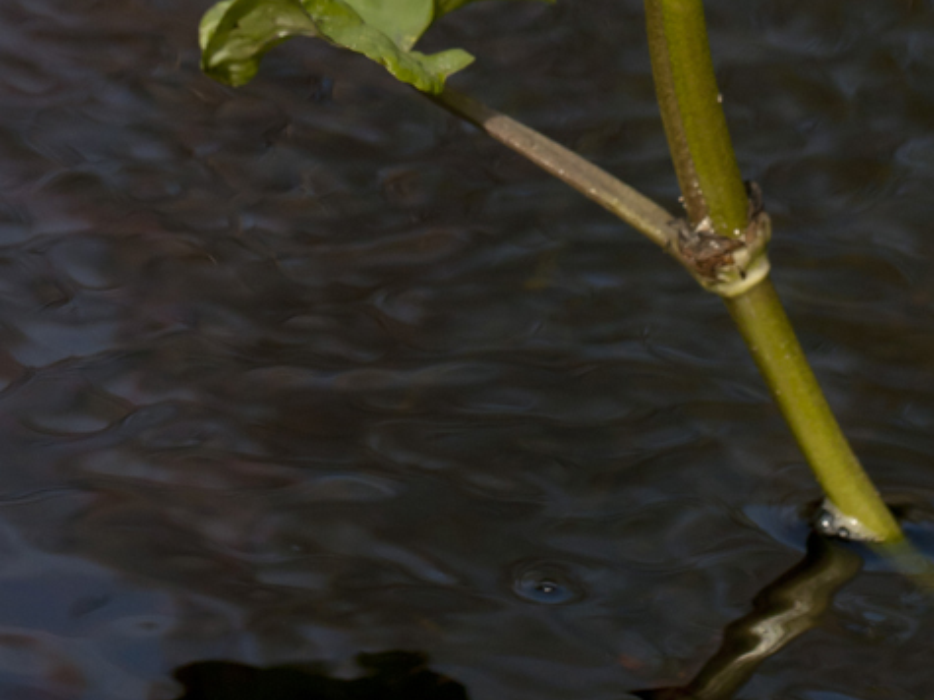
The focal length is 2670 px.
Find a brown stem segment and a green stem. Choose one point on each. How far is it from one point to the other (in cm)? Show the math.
Brown stem segment: at (569, 170), depth ~ 37.1 cm
Green stem: at (697, 65), depth ~ 35.6 cm
Offset across the image ~ 2.2 cm
Depth offset = 37.1 - 35.6 = 1.5 cm
Distance = sqrt(offset across the image**2 + depth offset**2) = sqrt(2.2**2 + 1.5**2) = 2.7 cm
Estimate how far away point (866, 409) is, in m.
0.44
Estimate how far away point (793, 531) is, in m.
0.42
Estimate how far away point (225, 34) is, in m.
0.37
